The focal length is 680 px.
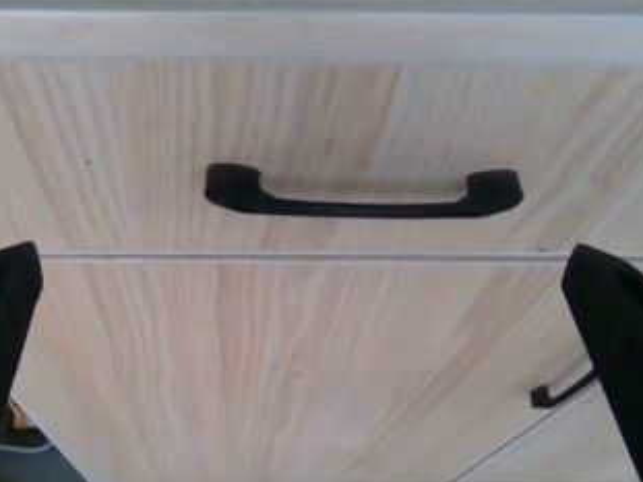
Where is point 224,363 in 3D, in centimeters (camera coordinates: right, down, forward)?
(-6.3, 8.0, 43.9)

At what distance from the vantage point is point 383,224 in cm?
30.8

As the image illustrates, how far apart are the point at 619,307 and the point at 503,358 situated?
361mm

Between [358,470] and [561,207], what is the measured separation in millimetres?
491

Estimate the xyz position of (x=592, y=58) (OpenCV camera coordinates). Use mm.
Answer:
(87, -58, 234)

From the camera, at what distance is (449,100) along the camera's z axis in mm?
246

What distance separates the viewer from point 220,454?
0.639m

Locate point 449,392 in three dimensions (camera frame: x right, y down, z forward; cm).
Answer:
(9.6, 11.4, 51.7)

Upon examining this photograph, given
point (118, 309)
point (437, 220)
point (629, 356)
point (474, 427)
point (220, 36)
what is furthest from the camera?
point (474, 427)

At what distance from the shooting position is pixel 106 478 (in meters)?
0.699

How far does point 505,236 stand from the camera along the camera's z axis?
1.075ft

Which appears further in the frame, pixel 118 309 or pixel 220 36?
pixel 118 309

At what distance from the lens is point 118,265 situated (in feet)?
1.065

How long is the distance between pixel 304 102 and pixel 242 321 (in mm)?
179

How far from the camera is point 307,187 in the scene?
28.1cm

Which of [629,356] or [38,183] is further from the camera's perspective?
[38,183]

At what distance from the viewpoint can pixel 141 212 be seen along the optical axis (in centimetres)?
28.8

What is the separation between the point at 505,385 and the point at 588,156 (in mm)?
271

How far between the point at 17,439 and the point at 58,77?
33.78 inches

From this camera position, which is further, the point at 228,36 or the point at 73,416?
the point at 73,416

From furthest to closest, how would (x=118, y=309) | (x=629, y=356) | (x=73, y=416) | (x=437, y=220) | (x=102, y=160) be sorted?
(x=73, y=416) > (x=118, y=309) > (x=437, y=220) > (x=102, y=160) > (x=629, y=356)

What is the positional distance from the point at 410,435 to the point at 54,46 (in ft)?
1.639

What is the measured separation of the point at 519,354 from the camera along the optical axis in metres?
0.456
